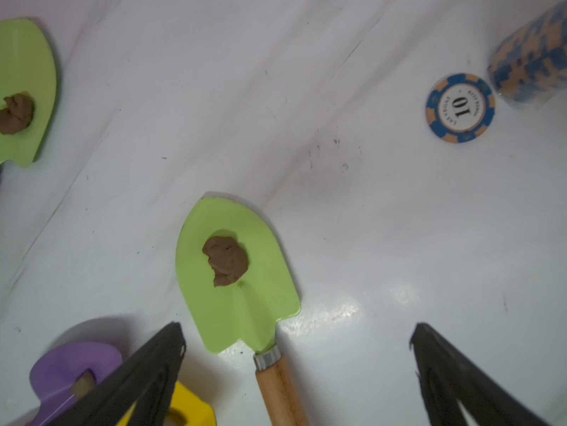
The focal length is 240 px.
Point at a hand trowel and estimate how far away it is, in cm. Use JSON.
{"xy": [237, 311], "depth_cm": 16.8}
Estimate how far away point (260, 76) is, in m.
0.164
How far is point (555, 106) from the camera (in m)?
0.148
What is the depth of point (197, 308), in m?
0.166
